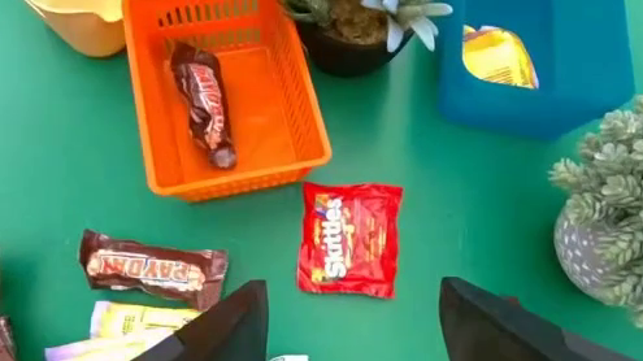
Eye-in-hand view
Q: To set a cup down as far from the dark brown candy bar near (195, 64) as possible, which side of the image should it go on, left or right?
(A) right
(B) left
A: (A) right
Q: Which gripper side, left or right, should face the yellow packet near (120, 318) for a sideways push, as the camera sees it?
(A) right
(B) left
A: (B) left
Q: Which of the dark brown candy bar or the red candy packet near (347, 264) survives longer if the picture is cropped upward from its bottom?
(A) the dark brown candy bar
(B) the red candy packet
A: (A) the dark brown candy bar
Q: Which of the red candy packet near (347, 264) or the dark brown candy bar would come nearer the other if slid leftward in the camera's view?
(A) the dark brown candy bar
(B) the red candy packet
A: (B) the red candy packet
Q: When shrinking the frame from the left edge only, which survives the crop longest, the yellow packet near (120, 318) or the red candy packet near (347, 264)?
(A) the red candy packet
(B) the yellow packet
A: (A) the red candy packet
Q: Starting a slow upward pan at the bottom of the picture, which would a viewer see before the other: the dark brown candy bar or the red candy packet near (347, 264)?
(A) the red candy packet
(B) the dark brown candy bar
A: (A) the red candy packet
